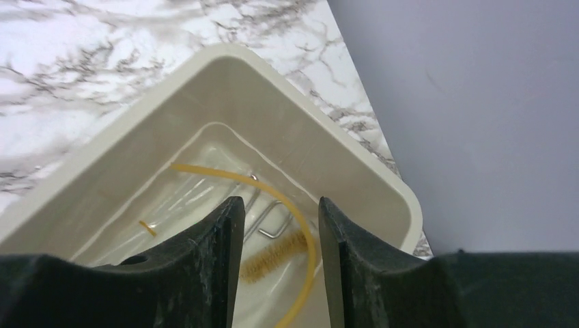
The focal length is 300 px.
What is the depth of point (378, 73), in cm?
45.4
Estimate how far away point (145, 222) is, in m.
0.280
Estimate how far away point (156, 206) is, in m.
0.288
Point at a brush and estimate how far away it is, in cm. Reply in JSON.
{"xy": [290, 245], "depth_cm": 32.9}
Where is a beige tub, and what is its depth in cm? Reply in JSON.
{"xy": [226, 117], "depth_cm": 29.1}
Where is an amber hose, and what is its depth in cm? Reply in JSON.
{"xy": [184, 167], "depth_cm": 30.3}
